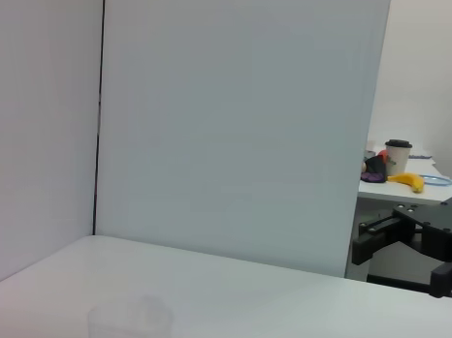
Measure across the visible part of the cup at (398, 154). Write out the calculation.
Real size ≈ 11.0 cm
Edges: (398, 139), (398, 173)
Apparent size = 173 − 139 = 34 px
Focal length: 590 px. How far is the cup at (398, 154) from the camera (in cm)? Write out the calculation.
Depth = focal length × real size / apparent size = 590 × 11.0 / 34 = 190.9 cm
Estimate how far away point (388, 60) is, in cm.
242.3
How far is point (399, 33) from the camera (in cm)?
239.3
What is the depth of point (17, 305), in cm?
66.4
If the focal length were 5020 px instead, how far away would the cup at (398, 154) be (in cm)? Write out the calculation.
Depth = focal length × real size / apparent size = 5020 × 11.0 / 34 = 1624.1 cm
